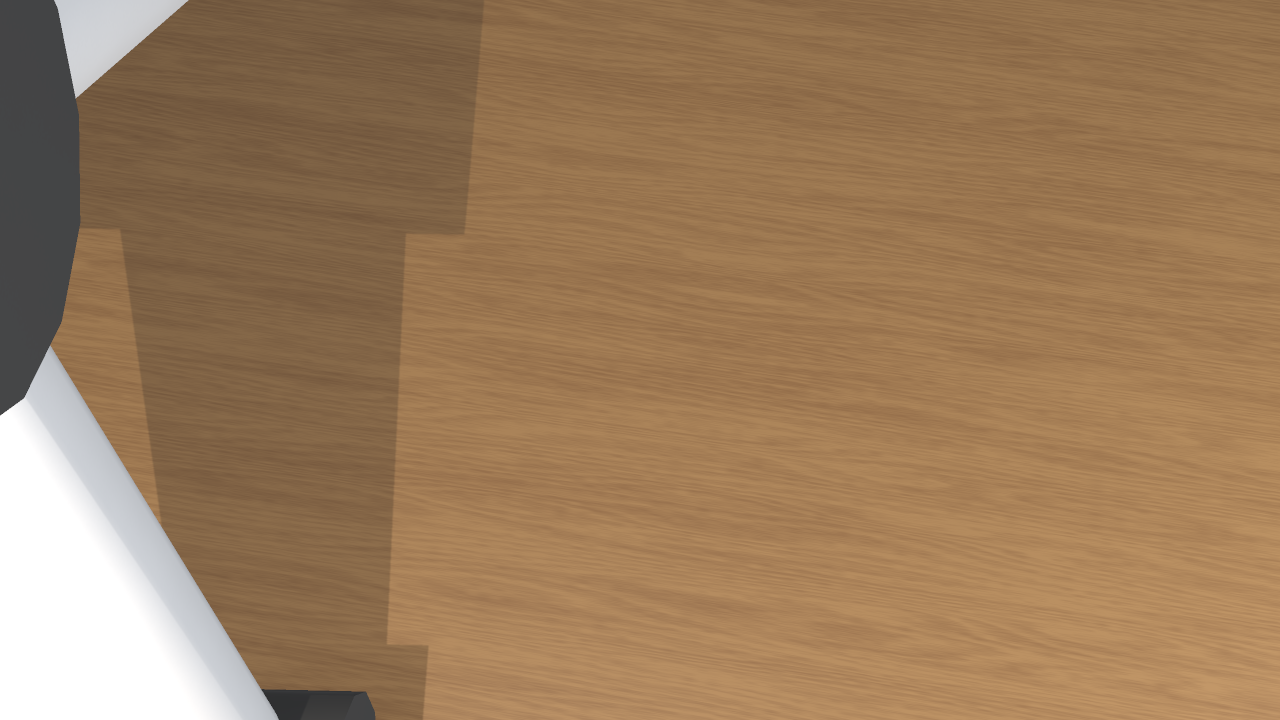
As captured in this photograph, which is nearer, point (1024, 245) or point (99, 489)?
point (99, 489)

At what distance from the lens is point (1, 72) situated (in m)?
0.256

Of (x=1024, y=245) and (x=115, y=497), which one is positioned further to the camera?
(x=1024, y=245)

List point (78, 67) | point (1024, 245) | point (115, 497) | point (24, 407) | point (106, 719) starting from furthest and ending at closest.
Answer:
point (1024, 245), point (106, 719), point (115, 497), point (78, 67), point (24, 407)

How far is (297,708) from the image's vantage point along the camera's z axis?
0.548 metres

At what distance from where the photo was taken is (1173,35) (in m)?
0.859

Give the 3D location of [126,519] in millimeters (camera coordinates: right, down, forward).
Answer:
(-130, 40, 362)

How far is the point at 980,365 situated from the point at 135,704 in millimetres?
513

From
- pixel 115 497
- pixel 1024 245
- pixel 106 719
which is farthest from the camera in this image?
pixel 1024 245

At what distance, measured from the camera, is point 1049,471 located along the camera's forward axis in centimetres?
75.8

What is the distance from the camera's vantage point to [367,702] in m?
0.582

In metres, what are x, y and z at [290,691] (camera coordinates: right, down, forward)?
(-0.139, 0.132, 0.571)

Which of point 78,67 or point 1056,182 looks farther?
point 1056,182

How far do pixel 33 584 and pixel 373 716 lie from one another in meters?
0.283

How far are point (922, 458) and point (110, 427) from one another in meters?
0.436

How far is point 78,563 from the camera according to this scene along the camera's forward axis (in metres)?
0.340

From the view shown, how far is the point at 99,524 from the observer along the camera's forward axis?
0.344m

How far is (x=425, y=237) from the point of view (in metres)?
0.815

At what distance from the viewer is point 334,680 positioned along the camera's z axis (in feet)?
2.367

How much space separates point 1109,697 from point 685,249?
325mm

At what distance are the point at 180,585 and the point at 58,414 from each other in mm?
99

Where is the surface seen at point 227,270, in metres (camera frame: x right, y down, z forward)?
(-0.233, -0.050, 0.809)

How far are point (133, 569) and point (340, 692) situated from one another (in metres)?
0.220
